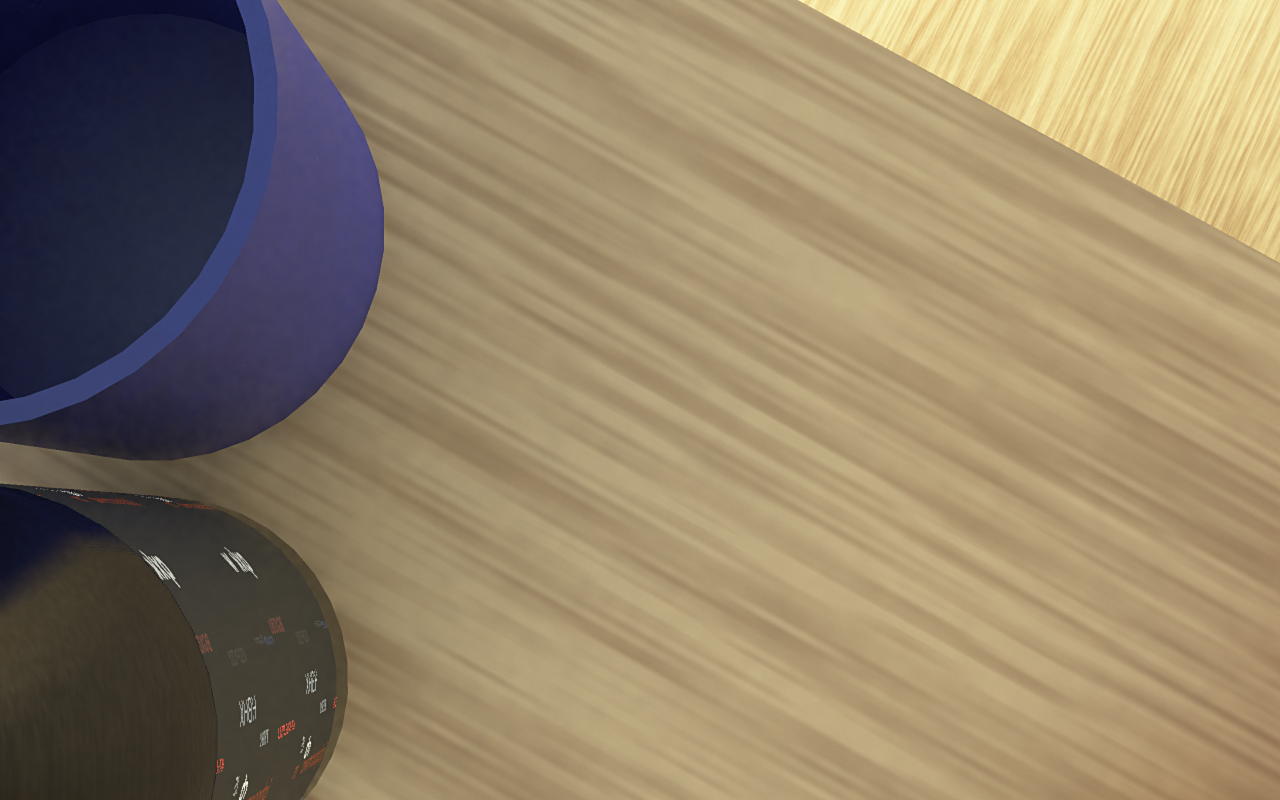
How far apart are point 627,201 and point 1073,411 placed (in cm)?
8.8

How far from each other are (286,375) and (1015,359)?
130 millimetres

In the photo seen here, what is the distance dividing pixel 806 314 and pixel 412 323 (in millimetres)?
71

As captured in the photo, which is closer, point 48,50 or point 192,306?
point 192,306

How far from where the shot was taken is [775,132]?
391mm

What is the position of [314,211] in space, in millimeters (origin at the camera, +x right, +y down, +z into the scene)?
(-47, -27, 312)

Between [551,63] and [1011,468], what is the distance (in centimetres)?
11.0

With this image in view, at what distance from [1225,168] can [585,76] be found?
1.870 ft

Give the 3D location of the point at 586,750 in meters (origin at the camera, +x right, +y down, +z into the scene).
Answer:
(-0.009, 0.062, 0.384)

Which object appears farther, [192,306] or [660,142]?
[660,142]

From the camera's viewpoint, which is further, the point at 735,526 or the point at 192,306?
the point at 735,526

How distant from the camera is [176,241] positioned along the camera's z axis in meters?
0.386

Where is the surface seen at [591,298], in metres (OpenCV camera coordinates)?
(-0.009, -0.018, 0.389)

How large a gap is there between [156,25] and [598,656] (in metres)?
0.137

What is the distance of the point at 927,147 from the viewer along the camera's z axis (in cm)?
39.1

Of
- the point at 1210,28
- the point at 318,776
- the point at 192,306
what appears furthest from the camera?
the point at 1210,28

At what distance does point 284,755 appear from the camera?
1.050ft

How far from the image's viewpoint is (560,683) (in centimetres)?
38.5

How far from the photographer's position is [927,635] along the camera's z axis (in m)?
0.386

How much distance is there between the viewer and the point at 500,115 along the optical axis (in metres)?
0.391

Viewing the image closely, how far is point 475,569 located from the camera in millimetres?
386

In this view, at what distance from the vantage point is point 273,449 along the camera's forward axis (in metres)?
0.388

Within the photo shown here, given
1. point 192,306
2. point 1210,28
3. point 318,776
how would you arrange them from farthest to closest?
point 1210,28 → point 318,776 → point 192,306
